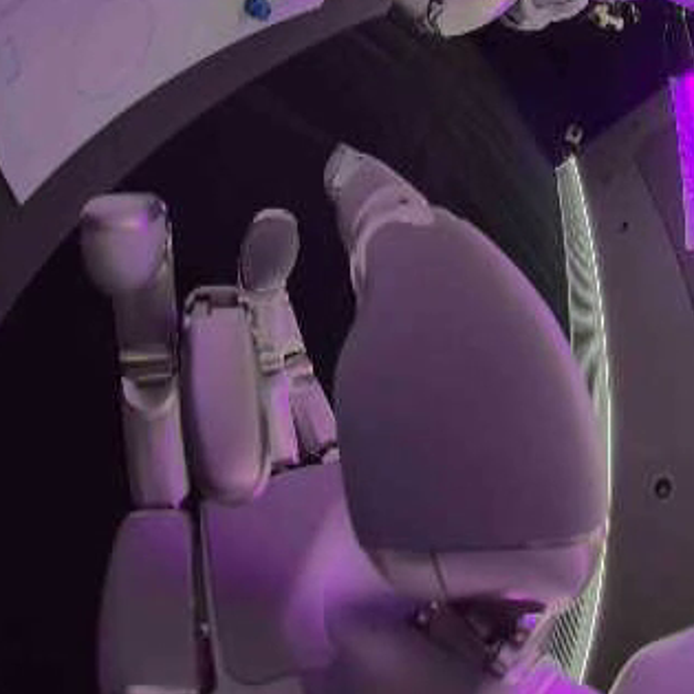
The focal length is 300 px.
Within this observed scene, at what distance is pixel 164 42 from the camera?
0.470 ft

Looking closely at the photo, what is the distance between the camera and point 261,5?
18.2 centimetres

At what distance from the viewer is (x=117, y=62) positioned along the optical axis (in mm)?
121

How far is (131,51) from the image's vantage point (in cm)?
12.4

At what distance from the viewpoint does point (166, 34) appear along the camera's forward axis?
0.138 m

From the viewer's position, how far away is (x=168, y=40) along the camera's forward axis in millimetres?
146
